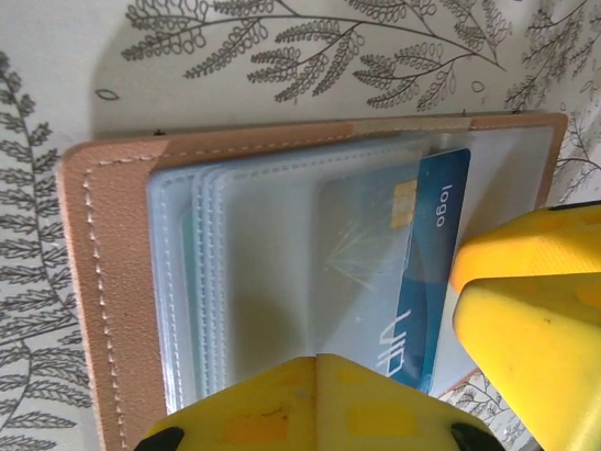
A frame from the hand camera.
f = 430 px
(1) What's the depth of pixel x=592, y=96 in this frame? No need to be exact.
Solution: 7in
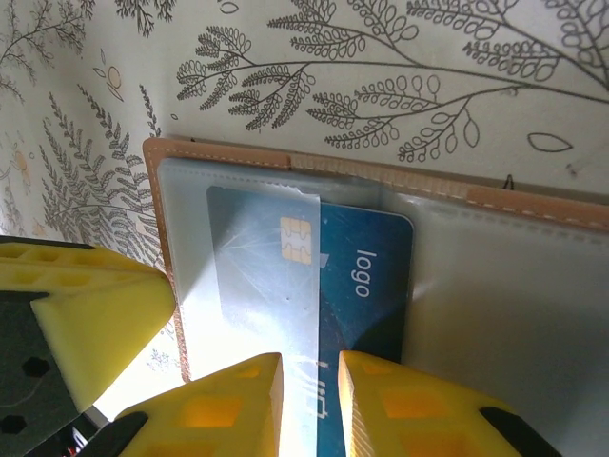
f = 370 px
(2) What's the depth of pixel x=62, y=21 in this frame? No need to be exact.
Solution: 5in
